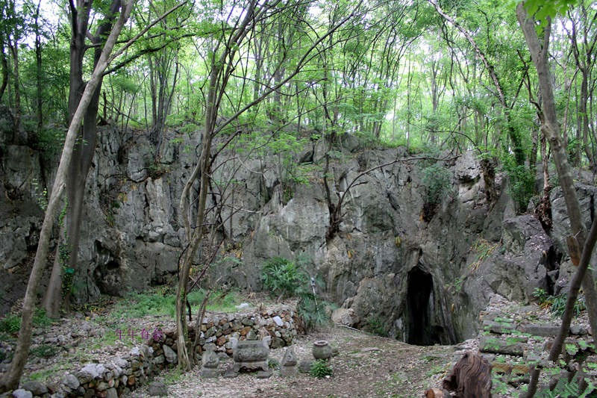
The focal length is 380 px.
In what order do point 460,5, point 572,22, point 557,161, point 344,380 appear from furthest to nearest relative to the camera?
point 460,5 > point 572,22 > point 344,380 > point 557,161

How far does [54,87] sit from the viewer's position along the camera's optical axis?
9.75 m

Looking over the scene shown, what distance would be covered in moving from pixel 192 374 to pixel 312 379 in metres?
2.06

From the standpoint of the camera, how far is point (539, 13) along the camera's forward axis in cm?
201

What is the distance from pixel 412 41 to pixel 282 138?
5956 mm

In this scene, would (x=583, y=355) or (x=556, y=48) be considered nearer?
(x=583, y=355)

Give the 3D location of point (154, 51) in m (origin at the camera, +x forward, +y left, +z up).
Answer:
(6.52, 2.47, 2.53)

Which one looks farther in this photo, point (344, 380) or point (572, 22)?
point (572, 22)

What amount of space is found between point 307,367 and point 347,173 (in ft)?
24.4

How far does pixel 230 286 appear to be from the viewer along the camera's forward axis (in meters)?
11.0

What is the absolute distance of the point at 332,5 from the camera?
11297 mm

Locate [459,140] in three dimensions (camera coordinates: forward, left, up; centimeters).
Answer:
(1407, -593, 217)

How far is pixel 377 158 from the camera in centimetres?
1354

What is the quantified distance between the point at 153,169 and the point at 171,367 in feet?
23.4

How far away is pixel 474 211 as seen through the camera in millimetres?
11430

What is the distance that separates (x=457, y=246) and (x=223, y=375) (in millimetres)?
7983

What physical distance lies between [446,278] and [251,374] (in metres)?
7.17

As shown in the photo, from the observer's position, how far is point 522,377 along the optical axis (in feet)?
13.9

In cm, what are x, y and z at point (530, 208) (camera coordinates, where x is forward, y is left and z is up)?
(863, -524, -22)

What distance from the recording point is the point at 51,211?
459cm

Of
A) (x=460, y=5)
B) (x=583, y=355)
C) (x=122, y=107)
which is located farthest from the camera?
(x=122, y=107)

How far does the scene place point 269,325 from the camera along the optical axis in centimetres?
853

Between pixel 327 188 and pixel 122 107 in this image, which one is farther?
pixel 122 107
